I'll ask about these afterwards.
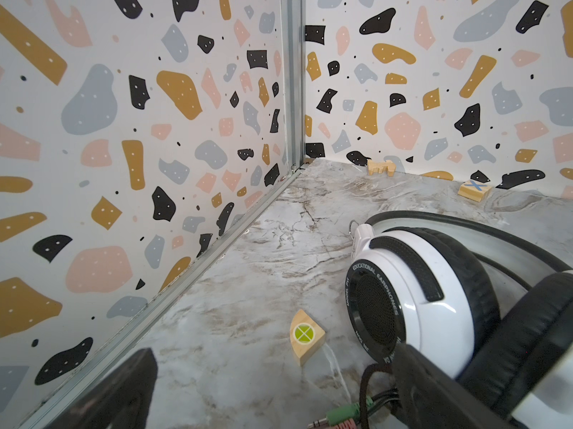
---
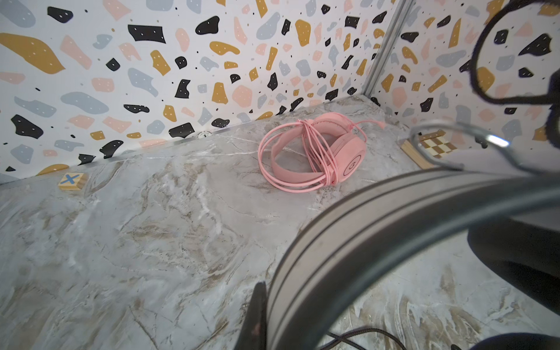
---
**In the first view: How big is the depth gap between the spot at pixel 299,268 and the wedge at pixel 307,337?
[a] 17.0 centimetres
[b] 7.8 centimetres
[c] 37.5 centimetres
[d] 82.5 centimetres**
b

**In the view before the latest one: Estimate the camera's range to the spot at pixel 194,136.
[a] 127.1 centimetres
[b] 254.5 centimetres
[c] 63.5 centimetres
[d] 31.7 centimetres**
d

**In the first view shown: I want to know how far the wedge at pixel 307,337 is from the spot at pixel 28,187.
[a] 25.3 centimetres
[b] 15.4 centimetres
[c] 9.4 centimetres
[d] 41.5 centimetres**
a

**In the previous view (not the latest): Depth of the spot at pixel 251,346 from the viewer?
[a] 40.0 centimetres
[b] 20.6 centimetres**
b

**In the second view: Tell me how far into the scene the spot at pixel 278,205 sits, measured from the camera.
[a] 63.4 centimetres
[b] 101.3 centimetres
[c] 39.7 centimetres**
c

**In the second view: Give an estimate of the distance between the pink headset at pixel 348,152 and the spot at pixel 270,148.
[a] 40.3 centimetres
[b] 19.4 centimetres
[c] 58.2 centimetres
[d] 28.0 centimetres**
b

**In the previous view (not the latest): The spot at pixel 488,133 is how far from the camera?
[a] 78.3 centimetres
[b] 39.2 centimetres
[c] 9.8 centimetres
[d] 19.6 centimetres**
b

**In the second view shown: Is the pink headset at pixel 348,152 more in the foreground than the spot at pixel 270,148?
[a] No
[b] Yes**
b

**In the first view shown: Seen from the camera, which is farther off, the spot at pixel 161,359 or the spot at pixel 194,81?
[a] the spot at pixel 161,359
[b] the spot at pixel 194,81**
b

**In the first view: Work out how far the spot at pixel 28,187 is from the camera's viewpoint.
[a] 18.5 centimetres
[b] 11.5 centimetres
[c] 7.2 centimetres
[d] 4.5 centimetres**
a

